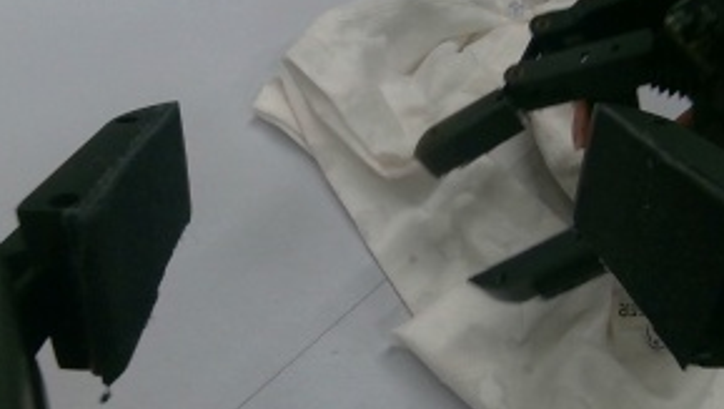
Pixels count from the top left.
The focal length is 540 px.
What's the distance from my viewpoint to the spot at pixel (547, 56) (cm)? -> 20.2 centimetres
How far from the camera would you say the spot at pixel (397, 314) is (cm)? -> 22.2 centimetres
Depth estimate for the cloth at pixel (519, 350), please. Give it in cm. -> 22.5 centimetres
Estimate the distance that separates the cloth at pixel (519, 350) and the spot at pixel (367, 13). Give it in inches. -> 7.8 inches
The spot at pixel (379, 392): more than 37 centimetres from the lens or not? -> no
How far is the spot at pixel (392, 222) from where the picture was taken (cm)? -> 24.6 centimetres
